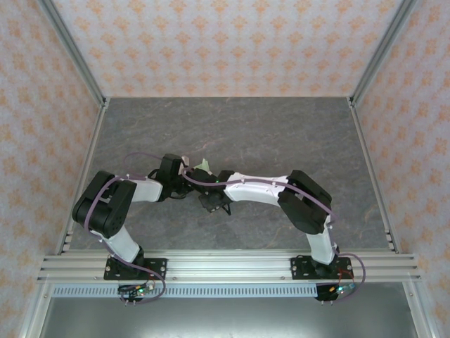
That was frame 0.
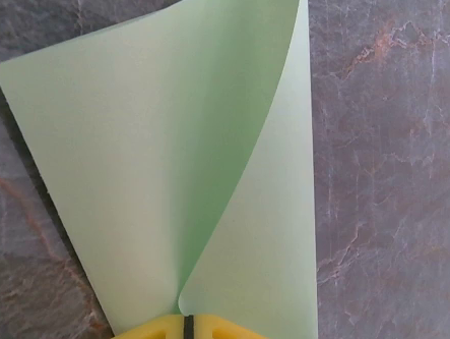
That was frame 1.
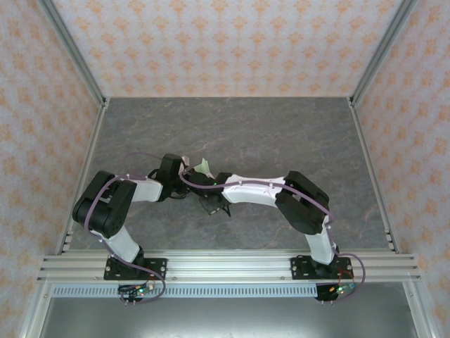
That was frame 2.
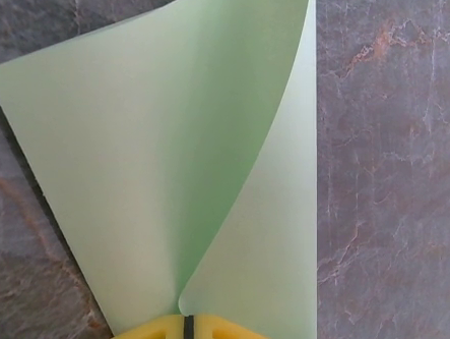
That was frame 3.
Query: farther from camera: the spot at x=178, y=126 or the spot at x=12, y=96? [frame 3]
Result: The spot at x=178, y=126 is more distant.
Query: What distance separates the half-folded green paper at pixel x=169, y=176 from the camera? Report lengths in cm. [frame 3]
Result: 8.7 centimetres from the camera.
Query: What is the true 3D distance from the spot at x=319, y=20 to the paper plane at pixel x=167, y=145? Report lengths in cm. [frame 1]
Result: They're about 7.4 centimetres apart.
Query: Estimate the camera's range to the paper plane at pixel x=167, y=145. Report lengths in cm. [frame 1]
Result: Estimated at 8.7 centimetres.
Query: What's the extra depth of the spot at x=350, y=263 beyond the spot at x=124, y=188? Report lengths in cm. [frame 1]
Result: Looks like 8.2 centimetres.
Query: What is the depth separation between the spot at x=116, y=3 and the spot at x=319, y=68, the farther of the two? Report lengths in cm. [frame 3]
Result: Something like 5.7 centimetres.
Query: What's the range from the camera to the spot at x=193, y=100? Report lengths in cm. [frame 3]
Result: 9.0 centimetres from the camera.
